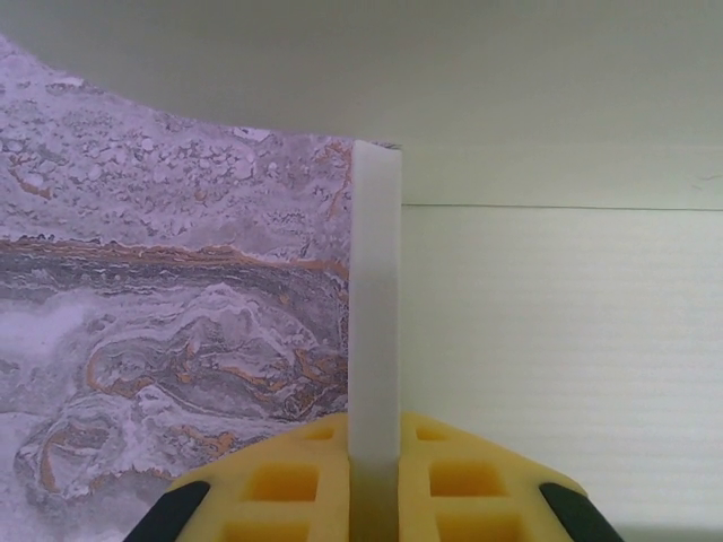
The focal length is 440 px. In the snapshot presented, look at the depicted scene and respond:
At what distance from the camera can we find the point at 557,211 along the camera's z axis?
0.113 metres

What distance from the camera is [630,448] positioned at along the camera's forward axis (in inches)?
4.23

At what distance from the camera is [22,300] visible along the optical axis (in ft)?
0.382

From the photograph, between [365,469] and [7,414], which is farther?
[7,414]

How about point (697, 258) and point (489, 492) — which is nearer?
point (489, 492)

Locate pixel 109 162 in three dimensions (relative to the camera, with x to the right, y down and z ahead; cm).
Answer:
(-7.0, -3.0, 12.0)

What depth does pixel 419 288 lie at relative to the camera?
0.113 metres

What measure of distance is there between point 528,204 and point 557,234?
11 millimetres

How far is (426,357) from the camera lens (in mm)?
110

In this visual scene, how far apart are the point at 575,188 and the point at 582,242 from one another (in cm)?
2.0

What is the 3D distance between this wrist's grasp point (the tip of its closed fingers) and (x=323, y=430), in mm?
16

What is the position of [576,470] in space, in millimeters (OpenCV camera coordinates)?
(51, 48, 107)

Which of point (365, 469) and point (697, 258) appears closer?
point (365, 469)

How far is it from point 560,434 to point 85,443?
4.73 inches

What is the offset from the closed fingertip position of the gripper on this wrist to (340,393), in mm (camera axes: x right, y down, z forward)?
(-8, -4, 20)

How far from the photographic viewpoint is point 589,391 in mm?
109

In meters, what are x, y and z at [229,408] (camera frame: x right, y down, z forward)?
(-0.035, 0.035, 0.113)

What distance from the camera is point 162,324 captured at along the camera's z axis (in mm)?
115

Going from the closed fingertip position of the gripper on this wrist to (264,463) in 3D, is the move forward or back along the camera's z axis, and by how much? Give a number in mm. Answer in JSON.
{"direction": "back", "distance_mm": 23}

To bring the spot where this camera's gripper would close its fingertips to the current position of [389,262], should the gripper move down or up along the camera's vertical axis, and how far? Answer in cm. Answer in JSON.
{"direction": "up", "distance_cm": 3.7}

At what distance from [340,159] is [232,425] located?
7.4cm

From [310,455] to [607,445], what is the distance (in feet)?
0.257

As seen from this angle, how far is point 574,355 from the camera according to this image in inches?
4.31

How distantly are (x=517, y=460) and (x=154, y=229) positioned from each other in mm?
102

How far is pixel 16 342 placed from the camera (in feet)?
0.379
